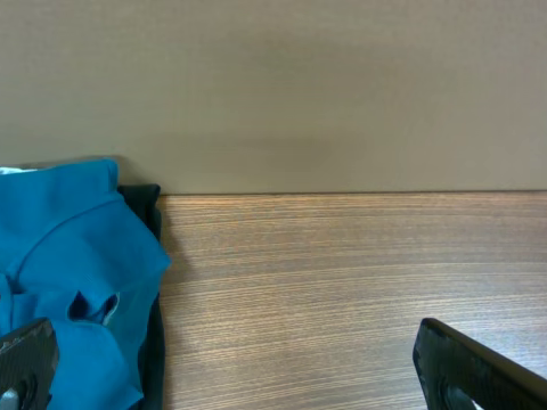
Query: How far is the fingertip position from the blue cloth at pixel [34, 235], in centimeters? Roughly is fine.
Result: 24
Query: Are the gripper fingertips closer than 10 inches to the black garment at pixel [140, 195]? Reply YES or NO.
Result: NO
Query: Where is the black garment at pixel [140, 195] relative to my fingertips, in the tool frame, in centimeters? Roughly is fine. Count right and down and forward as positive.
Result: [-11, 10, 30]
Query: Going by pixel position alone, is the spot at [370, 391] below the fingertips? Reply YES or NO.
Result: YES
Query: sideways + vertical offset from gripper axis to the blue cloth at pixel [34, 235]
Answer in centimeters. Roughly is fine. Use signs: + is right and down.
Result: [-15, 7]
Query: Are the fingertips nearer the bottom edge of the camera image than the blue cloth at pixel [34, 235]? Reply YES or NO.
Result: YES
